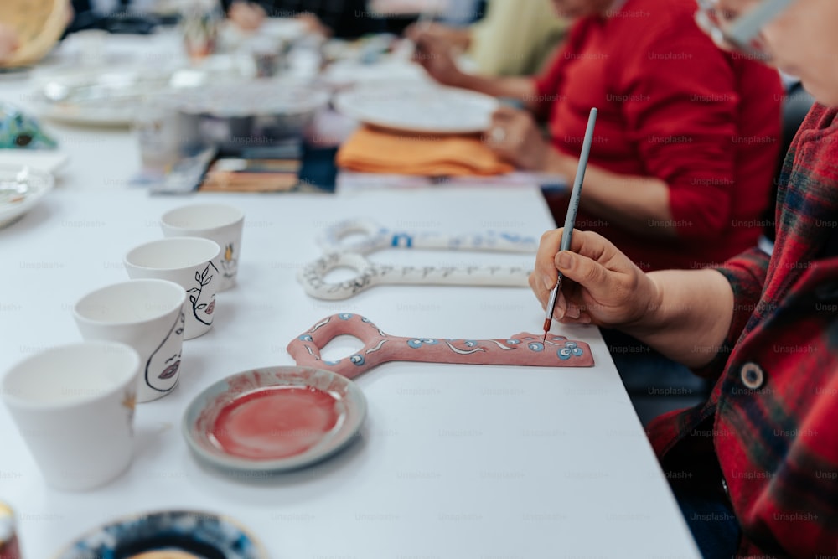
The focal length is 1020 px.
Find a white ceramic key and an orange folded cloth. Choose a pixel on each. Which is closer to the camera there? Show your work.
White ceramic key: pixel (400, 276), depth ~ 99.2 cm
Orange folded cloth: pixel (419, 154), depth ~ 135.2 cm
Comparison: 99.2 < 135.2
Answer: white ceramic key
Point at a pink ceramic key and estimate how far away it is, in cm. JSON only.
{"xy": [431, 348], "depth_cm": 86.6}
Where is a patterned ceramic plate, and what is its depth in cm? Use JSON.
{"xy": [273, 419], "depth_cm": 77.7}
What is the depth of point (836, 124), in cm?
84.5
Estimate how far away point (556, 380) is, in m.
0.847
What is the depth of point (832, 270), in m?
0.744
